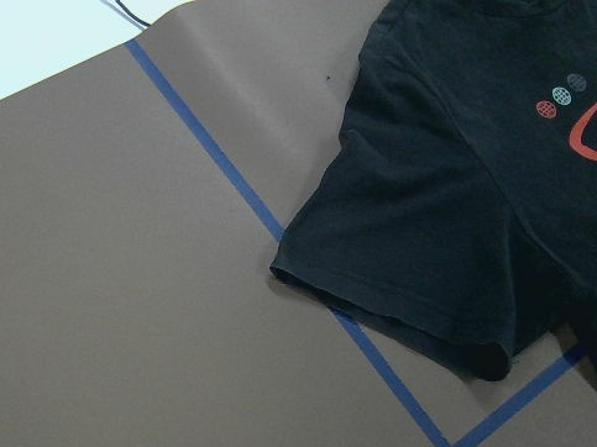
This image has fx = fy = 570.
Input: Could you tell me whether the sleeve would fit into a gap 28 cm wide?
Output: yes
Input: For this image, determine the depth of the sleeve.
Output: 42.7 cm
